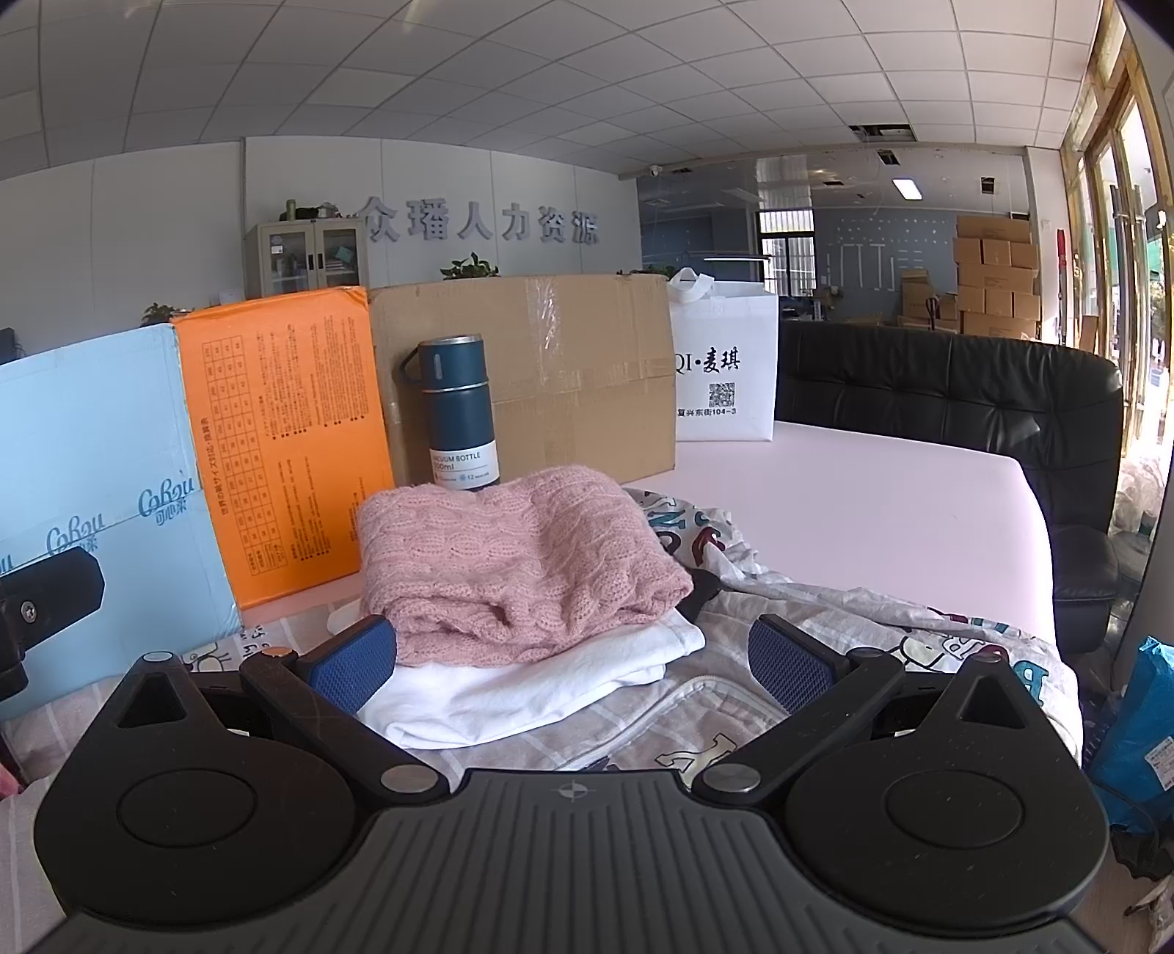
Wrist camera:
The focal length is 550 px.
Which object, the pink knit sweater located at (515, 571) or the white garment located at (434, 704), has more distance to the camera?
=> pink knit sweater
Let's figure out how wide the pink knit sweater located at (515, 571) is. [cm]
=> 19
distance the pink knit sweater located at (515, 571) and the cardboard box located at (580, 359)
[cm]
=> 36
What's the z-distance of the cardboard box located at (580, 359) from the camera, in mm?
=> 654
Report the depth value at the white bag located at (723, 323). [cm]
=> 80
